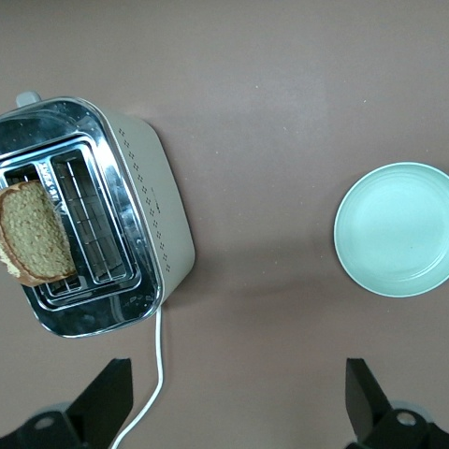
With 12 o'clock as straight ahead, which is closer to the direction of the toaster for a viewer in front of the camera looking back at it: 3 o'clock or 9 o'clock? 3 o'clock
Suppose two copies of the toaster slid sideways at the same speed in opposite directions. Which way, left or right, is the one that exits the photo first going? Left
